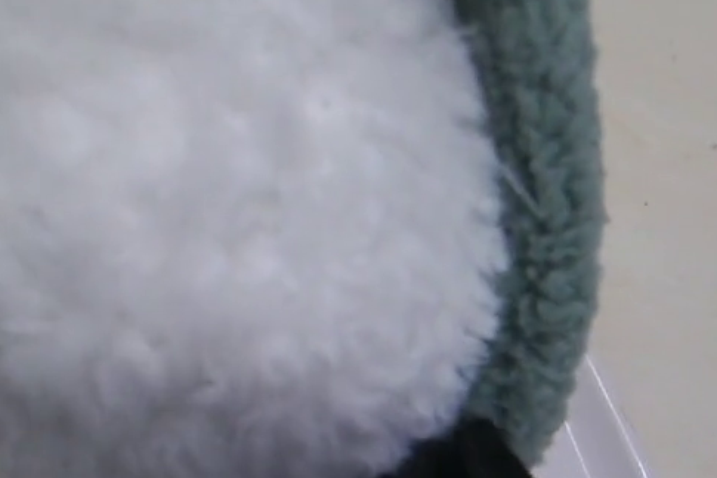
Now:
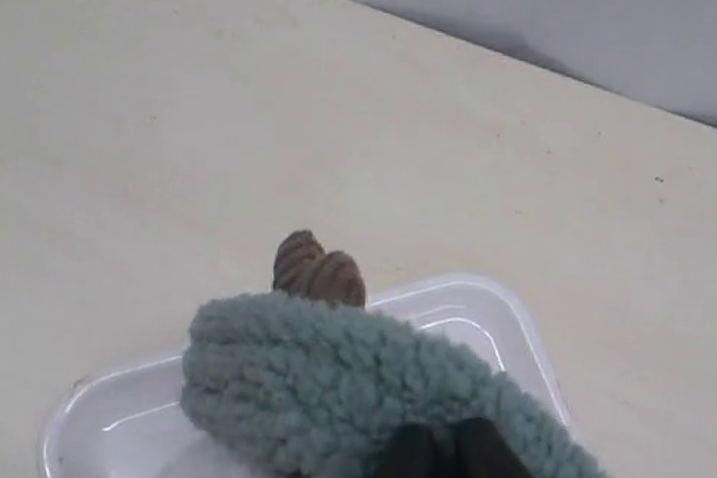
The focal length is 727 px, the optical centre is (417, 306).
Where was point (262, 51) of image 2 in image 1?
out of view
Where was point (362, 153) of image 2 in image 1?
out of view
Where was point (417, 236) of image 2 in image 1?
out of view
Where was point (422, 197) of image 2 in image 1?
out of view
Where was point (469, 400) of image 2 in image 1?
moved
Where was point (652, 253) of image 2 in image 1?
out of view
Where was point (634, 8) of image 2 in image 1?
out of view
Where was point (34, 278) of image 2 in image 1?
out of view
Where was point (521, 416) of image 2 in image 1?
moved
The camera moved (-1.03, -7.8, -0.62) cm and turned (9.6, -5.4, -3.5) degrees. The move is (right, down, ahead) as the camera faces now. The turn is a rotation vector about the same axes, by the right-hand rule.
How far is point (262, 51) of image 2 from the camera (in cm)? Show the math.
Same point in image 1: out of view, so can't triangulate
Depth ≈ 35.2 cm
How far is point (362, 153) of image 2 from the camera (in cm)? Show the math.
Same point in image 1: out of view, so can't triangulate
Depth ≈ 33.9 cm
